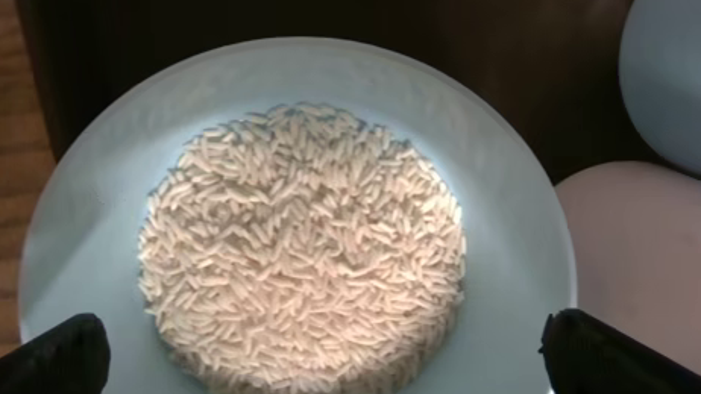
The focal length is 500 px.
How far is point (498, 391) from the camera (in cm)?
12.2
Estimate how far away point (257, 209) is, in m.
0.133
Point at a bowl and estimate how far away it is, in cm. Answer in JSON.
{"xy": [478, 391], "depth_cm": 12.7}
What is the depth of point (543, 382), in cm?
11.2
